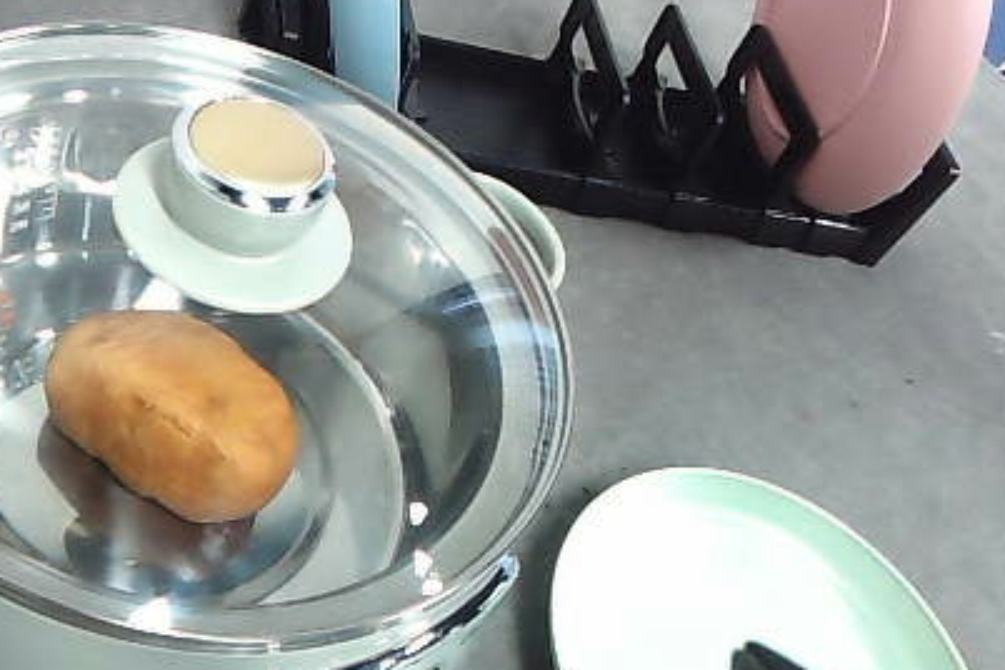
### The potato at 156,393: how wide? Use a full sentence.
To fit around the potato at 156,393, the fingers should spread 61 millimeters.

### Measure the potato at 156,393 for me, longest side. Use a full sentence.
Judging from the image, the potato at 156,393 is about 91 millimeters long.

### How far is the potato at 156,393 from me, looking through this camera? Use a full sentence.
Measured from the camera, the potato at 156,393 is 371 millimeters away.

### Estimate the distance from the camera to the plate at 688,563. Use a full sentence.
From the lens, the plate at 688,563 is about 527 millimeters away.

